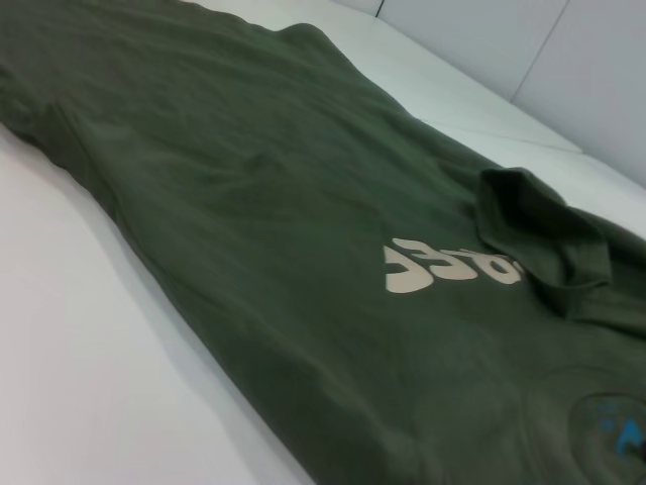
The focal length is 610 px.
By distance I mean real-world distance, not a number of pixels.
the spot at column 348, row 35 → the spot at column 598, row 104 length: 419 mm
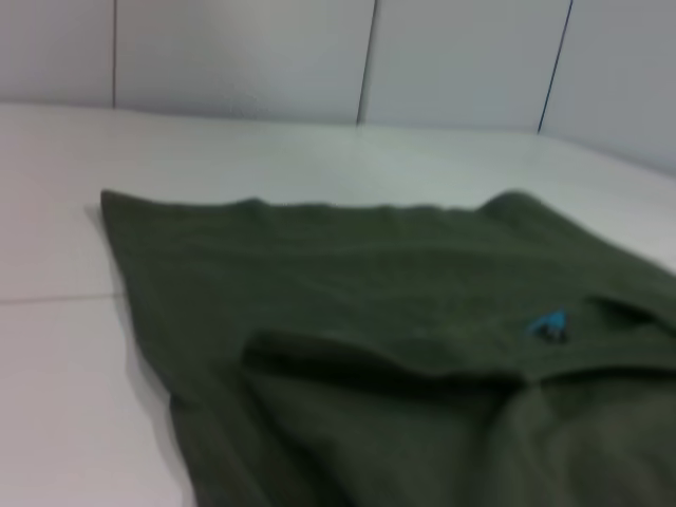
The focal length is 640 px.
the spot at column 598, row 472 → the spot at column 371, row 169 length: 560 mm
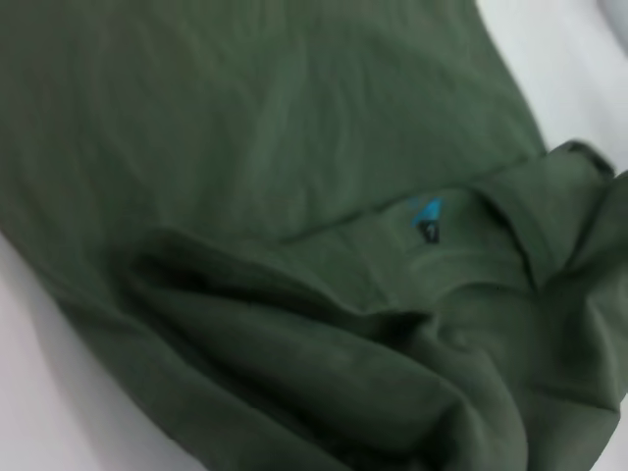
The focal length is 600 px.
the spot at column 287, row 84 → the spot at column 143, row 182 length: 130 mm
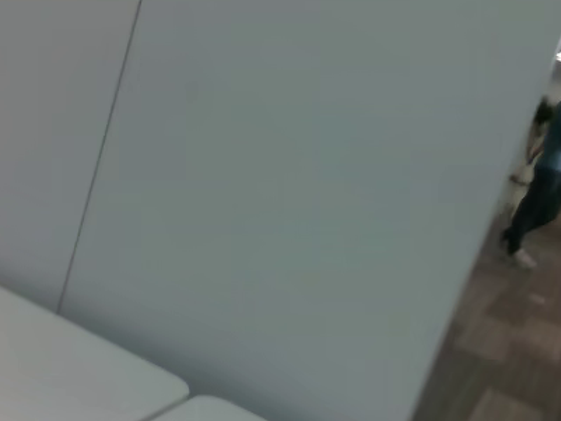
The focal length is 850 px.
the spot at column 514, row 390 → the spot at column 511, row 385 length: 82 mm
